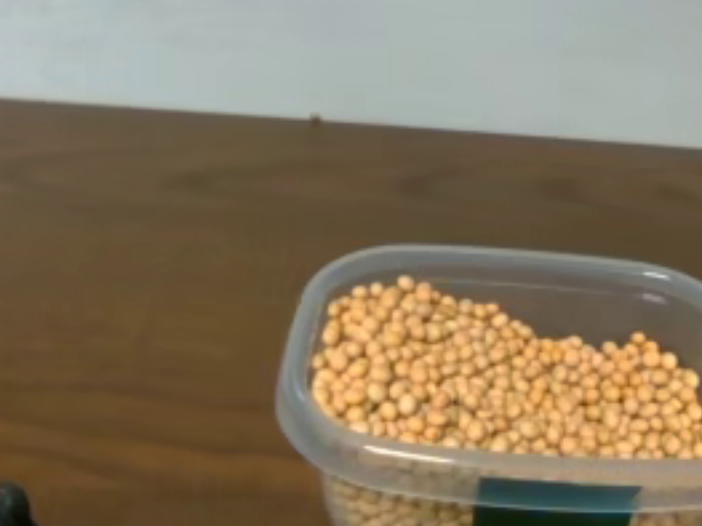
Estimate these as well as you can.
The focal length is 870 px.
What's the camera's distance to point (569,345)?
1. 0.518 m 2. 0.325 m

2

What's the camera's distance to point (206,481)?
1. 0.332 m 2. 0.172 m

1

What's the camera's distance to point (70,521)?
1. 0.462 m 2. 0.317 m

2

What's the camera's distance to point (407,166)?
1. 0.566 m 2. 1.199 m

1

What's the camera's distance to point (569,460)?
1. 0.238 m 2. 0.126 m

1

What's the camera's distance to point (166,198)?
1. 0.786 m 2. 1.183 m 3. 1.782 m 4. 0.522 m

4

